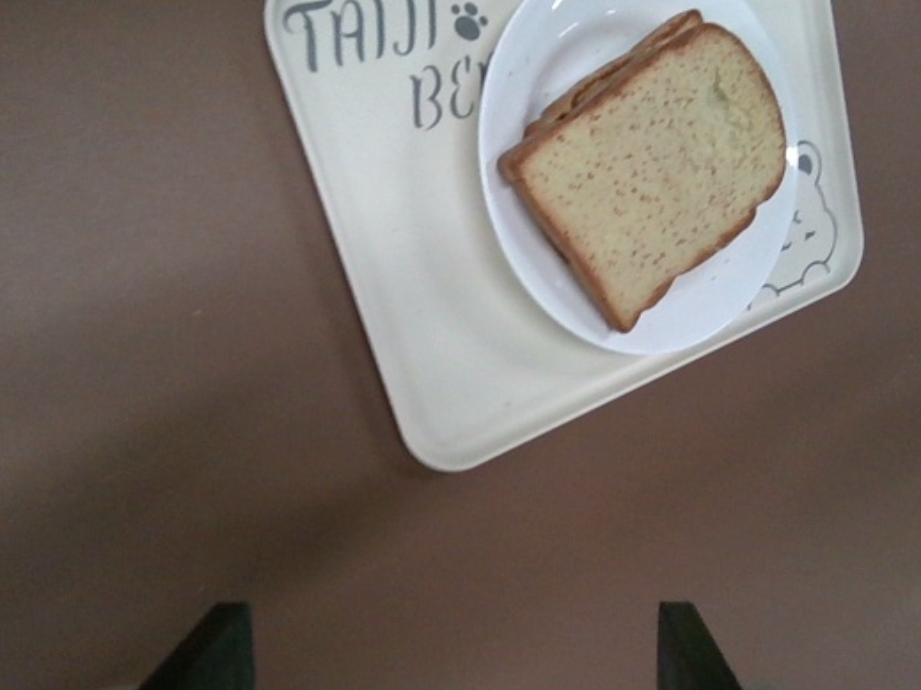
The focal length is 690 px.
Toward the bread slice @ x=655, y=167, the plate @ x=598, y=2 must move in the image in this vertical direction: down.
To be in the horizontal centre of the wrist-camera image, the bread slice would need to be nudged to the left.
